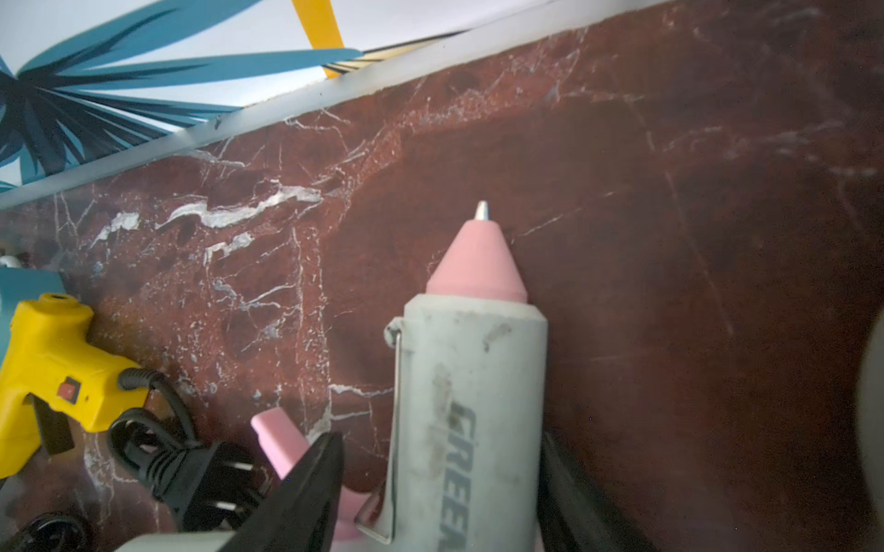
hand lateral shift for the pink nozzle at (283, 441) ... left by 5 centimetres
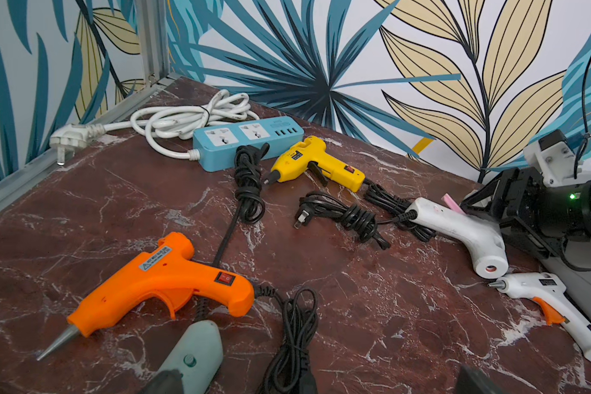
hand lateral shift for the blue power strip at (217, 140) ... left by 13 centimetres
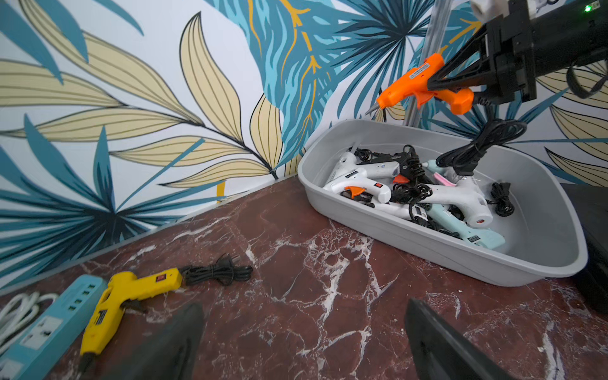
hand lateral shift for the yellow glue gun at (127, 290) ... left by 28 centimetres
